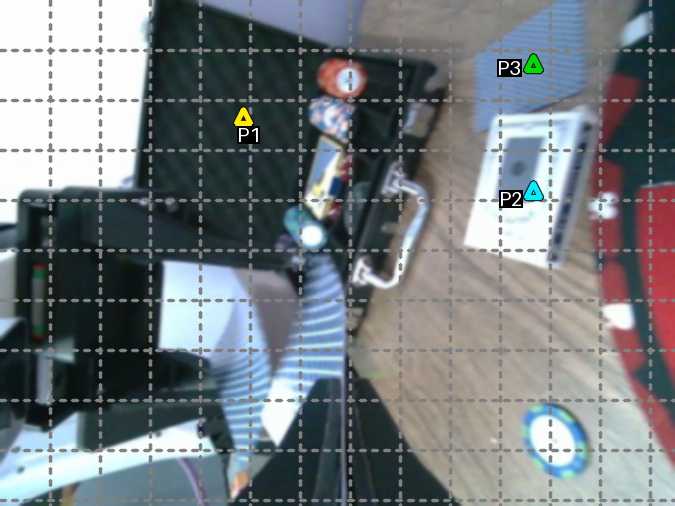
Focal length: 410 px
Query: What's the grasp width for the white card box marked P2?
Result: 2.7 in.
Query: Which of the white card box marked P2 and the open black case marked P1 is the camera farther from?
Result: The open black case.
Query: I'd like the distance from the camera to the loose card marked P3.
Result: 10.8 in.
